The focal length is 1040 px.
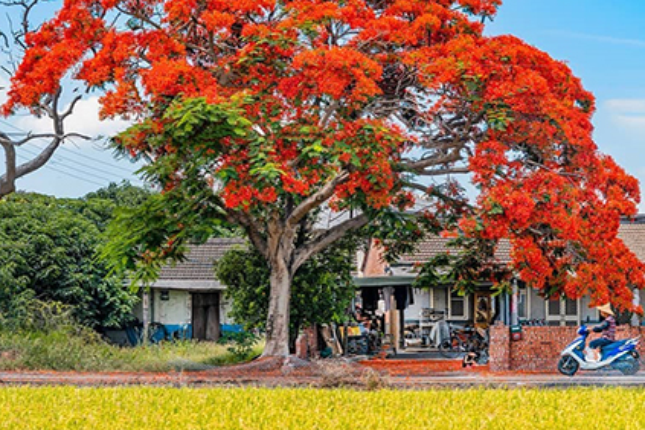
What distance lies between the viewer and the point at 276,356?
23911 millimetres

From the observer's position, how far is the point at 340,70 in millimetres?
20415

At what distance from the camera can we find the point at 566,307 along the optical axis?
38099 mm

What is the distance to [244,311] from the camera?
27.1 metres

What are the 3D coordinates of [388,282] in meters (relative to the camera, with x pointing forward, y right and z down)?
(31.13, 1.97, 2.04)

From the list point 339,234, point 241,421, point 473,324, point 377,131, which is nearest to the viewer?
point 241,421

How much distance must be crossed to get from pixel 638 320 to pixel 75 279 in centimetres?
2080

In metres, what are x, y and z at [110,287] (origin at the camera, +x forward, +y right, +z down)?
(33.67, -6.83, 2.33)

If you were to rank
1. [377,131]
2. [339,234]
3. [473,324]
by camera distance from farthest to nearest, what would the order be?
[473,324] → [339,234] → [377,131]

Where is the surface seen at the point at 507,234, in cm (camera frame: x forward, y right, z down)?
(2177, 389, 40)

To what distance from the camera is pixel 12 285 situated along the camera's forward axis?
29.9 meters

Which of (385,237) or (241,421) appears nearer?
(241,421)

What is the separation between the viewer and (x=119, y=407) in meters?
11.6

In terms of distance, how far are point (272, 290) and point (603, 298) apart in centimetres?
754

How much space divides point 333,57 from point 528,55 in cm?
454

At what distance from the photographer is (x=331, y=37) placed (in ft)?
73.1

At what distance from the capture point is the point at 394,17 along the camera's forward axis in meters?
22.0

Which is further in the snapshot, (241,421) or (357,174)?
(357,174)

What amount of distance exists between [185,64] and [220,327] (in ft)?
62.7

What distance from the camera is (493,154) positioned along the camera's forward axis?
70.6ft

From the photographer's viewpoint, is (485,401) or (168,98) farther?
(168,98)

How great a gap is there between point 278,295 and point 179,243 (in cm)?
259

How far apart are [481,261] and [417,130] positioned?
481 centimetres
